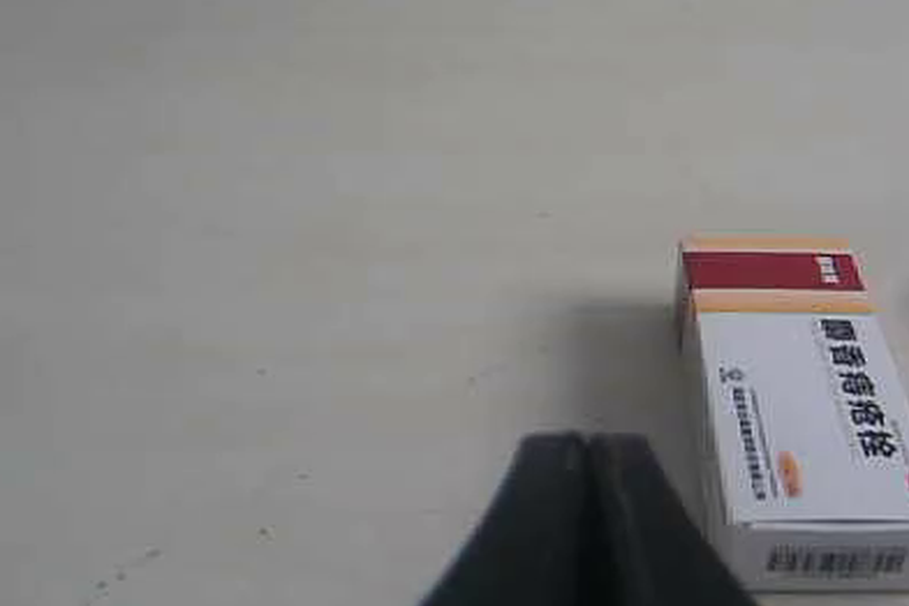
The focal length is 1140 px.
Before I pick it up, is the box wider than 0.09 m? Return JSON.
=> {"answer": false}
